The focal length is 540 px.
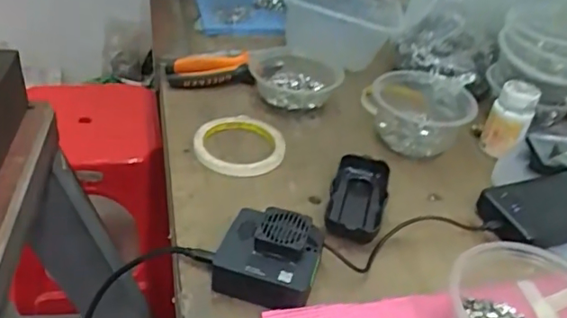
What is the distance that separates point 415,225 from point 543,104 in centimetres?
26.0

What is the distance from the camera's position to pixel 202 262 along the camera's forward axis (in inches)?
17.68

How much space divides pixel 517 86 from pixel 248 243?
36.2 cm

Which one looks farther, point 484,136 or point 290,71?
point 290,71

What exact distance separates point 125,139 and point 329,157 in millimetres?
588

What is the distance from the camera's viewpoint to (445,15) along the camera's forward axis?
0.722 metres

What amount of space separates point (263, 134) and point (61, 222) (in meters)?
0.347

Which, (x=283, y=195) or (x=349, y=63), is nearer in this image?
(x=283, y=195)

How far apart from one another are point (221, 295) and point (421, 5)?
49.6cm

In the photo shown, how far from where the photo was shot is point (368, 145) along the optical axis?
63.2 centimetres

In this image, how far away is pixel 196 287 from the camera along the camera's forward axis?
43.3 cm

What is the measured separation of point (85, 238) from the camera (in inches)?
31.68

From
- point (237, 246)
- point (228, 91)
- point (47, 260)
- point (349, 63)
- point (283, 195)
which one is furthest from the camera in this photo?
point (47, 260)

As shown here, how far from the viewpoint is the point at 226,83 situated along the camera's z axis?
0.674 m

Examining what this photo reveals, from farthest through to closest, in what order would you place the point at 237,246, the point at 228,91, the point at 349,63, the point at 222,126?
the point at 349,63
the point at 228,91
the point at 222,126
the point at 237,246

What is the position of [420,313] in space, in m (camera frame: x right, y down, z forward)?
(0.107, 0.121, 0.420)

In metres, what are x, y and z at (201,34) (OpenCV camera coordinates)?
(-0.122, -0.185, 0.802)

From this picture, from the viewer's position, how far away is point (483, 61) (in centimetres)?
71.0

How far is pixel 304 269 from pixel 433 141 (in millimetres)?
270

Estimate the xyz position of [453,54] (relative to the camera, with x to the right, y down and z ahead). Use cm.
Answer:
(22.9, -14.1, 72.8)

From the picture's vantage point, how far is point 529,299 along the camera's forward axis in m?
0.450

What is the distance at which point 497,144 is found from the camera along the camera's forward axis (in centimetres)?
61.3

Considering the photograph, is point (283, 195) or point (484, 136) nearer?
point (283, 195)
